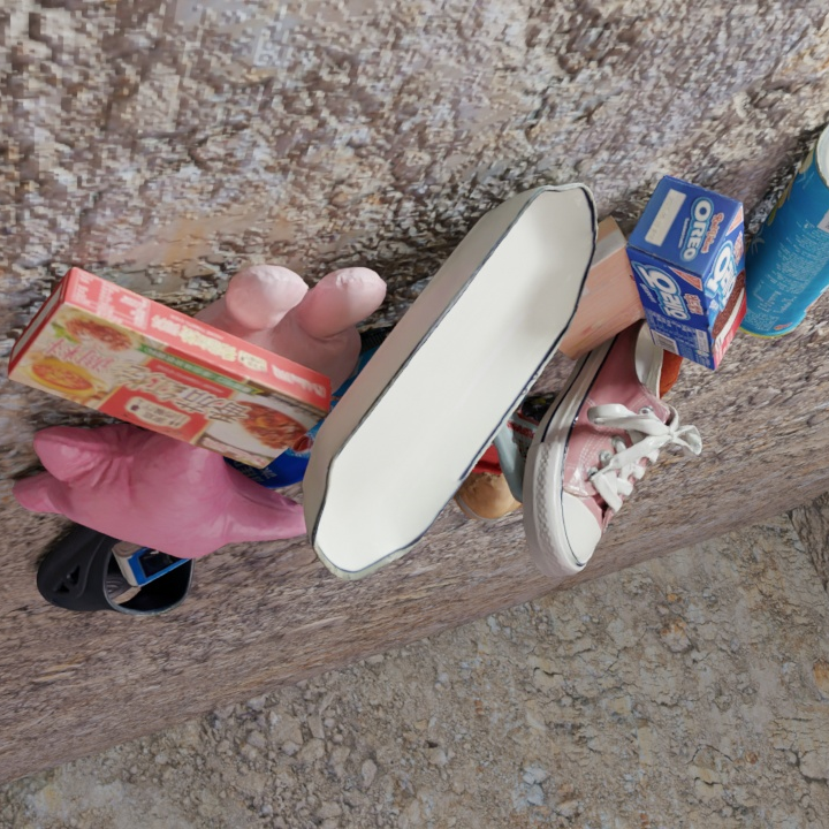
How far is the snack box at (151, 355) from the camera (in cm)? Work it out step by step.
Edge pixels: (35, 314), (314, 427)
True span across the line of sight ≈ 16.0 cm
Span in pixels = √((314 − 35)² + (427 − 314)²) = 301 px
Focal length ≈ 1060 px
Distance = focal length × true span / span in pixels = 1060 × 16.0 / 301 = 56.3 cm
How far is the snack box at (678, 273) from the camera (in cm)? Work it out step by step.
Edge pixels: (686, 182), (686, 359)
True span across the line of sight ≈ 12.4 cm
Span in pixels = 359 − 182 = 177 px
Distance = focal length × true span / span in pixels = 1060 × 12.4 / 177 = 74.3 cm
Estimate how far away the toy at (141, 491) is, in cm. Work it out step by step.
Edge pixels: (33, 441), (305, 532)
True span across the line of sight ≈ 19.2 cm
Span in pixels = √((305 − 33)² + (532 − 441)²) = 287 px
Distance = focal length × true span / span in pixels = 1060 × 19.2 / 287 = 70.9 cm
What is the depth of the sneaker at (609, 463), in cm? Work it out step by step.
Edge pixels: (644, 323), (549, 574)
True span across the line of sight ≈ 20.7 cm
Span in pixels = √((644 − 549)² + (574 − 323)²) = 268 px
Distance = focal length × true span / span in pixels = 1060 × 20.7 / 268 = 81.9 cm
